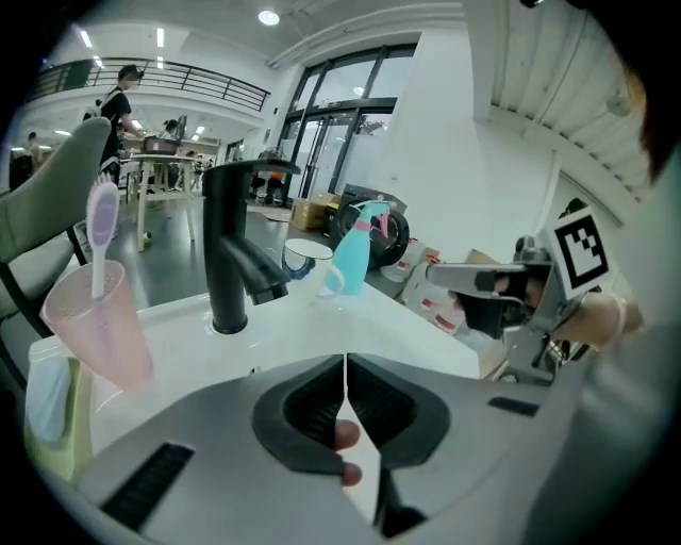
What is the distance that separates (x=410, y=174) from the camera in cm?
192.4

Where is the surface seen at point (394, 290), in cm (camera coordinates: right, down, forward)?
(54.2, 17.5, 165.9)

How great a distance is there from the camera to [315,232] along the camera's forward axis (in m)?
2.567

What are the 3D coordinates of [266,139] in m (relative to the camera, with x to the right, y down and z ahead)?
(-2.152, -3.762, 3.485)

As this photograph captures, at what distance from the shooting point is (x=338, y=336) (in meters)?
0.240

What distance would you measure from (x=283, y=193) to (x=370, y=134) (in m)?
2.504

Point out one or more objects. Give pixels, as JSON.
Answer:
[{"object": "toothbrush", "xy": [102, 218]}, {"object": "translucent pink cup", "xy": [94, 325]}]

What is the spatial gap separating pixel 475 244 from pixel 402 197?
1142mm

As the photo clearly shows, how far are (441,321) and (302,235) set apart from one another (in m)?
2.016

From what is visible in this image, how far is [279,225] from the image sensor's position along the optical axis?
2.392m

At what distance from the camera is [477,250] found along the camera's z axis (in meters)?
1.626

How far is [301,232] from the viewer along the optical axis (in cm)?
238.2

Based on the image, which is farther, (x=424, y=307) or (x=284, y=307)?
(x=424, y=307)

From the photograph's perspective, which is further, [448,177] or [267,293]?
[448,177]

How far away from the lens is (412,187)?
196.0 centimetres

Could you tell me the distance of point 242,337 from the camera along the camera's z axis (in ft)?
0.575

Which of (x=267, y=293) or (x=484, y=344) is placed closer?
(x=267, y=293)

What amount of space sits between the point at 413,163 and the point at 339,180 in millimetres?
1506
